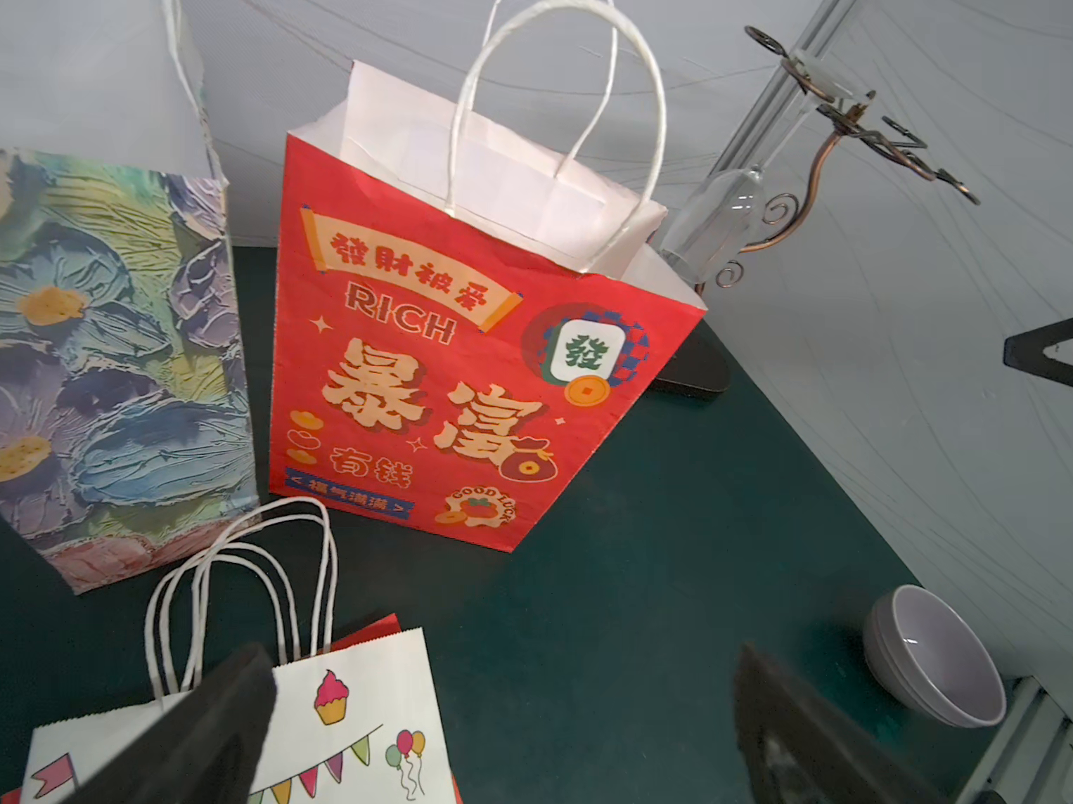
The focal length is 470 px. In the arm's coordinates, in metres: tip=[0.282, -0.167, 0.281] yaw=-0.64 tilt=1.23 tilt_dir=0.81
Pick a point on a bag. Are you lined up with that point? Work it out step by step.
Bag: at (464, 361)
Spot straight below the gripper: (355, 797)
Offset right in the image ≈ 0.006 m
Offset up in the image ≈ 0.169 m
Image right, in the arm's axes = (cos(yaw), sin(yaw)) = (cos(-0.64), sin(-0.64)) = (0.802, -0.597)
Image up, in the arm's axes = (-sin(yaw), cos(yaw)) = (0.597, 0.802)
Move = offset right · image right + offset up · image up = 0.006 · (0.802, -0.597) + 0.169 · (0.597, 0.802) = (0.106, 0.132) m
Goal = tip + move = (0.282, -0.167) + (0.106, 0.132) = (0.388, -0.035) m
Distance to move = √(0.106² + 0.132²) = 0.169 m
Lined up (within 0.02 m)? 0.169 ≥ 0.02, so no
